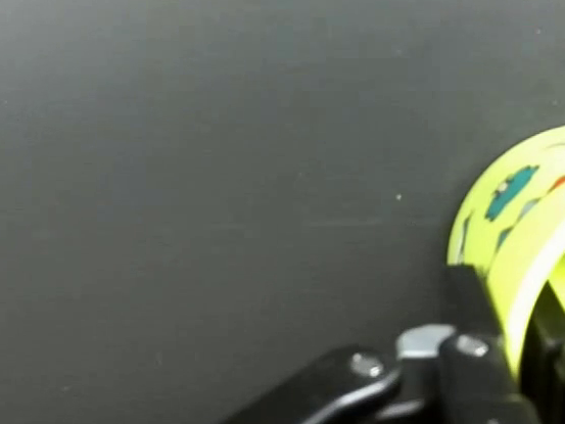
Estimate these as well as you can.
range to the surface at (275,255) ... 23.7 centimeters
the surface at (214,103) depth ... 23.1 centimeters
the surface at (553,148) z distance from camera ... 19.2 centimeters
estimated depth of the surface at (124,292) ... 24.5 centimeters
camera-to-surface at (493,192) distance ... 20.0 centimeters
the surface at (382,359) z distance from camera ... 12.0 centimeters
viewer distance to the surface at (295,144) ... 23.0 centimeters
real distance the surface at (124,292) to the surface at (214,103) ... 6.7 centimeters
